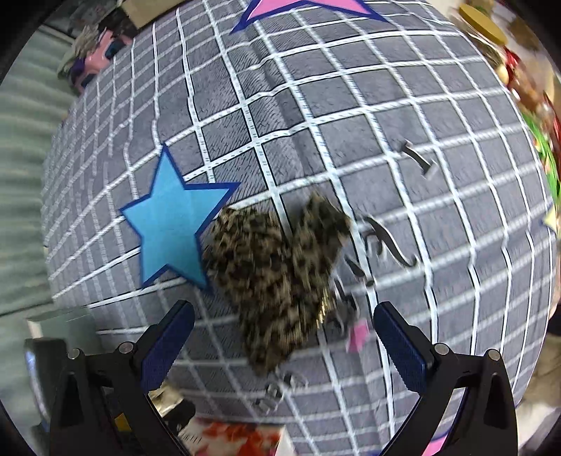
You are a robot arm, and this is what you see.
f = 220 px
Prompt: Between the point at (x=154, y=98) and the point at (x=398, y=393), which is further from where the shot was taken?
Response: the point at (x=154, y=98)

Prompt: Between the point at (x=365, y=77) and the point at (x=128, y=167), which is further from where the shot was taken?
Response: the point at (x=128, y=167)

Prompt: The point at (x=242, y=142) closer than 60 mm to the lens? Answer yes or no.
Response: no

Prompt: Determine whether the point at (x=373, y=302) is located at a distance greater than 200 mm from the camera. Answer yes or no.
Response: no

